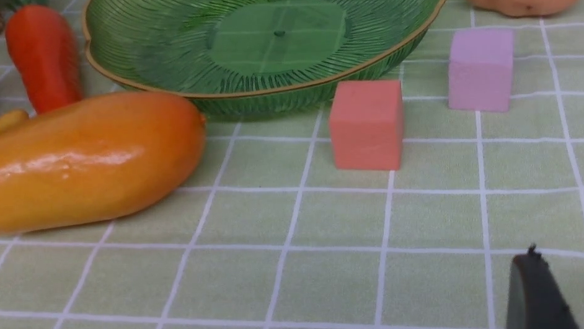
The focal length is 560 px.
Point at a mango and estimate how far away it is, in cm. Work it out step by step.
Location: (82, 162)
Opposite edges: (72, 104), (92, 222)
Span in the image = √((92 − 72)² + (222 − 104)²) = 120 px
Physical span ≈ 5.8 cm
Distance = focal length × physical span / span in the image = 560 × 5.8 / 120 = 27.1 cm
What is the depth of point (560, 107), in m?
0.328
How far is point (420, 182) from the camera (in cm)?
29.6
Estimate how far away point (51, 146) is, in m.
0.260
